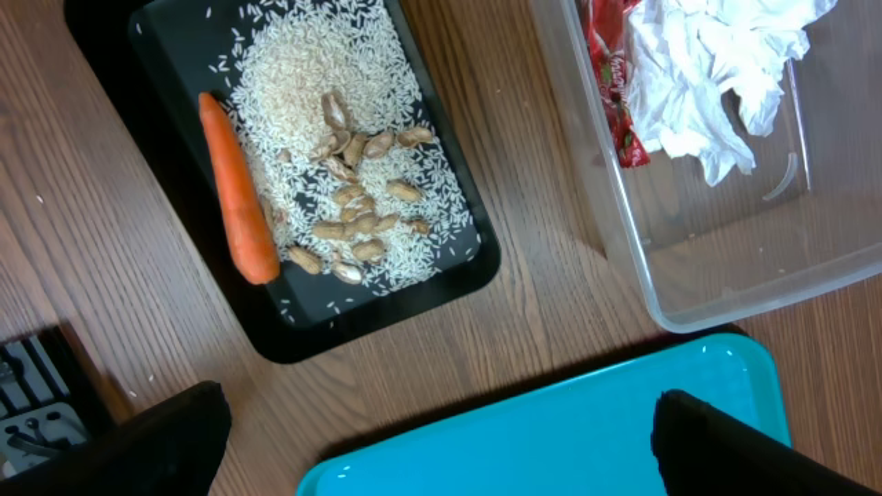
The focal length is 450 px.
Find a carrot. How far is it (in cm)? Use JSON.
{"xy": [250, 239], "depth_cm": 30.8}
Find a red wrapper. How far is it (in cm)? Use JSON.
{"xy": [598, 22], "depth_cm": 27.2}
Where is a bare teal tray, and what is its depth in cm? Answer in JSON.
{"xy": [556, 441], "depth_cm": 38.4}
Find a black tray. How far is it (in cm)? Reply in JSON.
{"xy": [155, 101], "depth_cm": 30.1}
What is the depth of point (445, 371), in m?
0.367
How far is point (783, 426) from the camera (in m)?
0.379
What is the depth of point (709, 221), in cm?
34.2
